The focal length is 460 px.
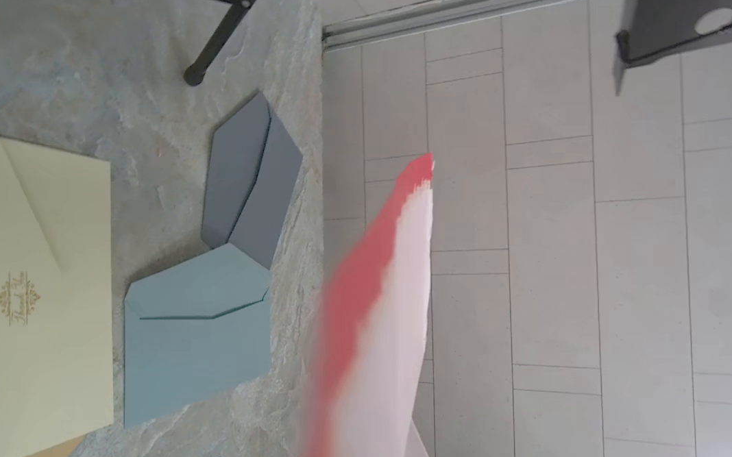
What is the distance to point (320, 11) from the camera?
792 millimetres

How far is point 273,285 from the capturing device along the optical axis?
0.641 metres

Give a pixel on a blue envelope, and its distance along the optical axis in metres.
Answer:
(194, 334), 0.511 metres

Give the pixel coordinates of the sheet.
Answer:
(374, 375)

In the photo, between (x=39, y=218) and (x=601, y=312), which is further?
(x=601, y=312)

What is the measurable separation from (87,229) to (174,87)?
0.566 ft

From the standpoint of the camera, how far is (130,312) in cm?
44.4

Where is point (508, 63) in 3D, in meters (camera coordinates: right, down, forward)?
(0.231, -0.249, 0.735)

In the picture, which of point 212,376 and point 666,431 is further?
point 666,431

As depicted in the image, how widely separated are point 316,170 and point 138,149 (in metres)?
0.332

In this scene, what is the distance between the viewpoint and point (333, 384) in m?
0.080

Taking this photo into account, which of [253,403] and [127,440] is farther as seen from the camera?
[253,403]

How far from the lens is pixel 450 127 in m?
0.771

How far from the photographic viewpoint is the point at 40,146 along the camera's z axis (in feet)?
1.240

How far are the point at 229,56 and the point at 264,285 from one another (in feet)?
0.899

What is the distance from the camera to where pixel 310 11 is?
0.761m

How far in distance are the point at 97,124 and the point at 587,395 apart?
2.326 feet

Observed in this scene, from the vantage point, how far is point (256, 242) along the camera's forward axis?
2.012 feet

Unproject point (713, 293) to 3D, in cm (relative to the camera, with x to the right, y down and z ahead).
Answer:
(49.0, 8.6, 61.5)
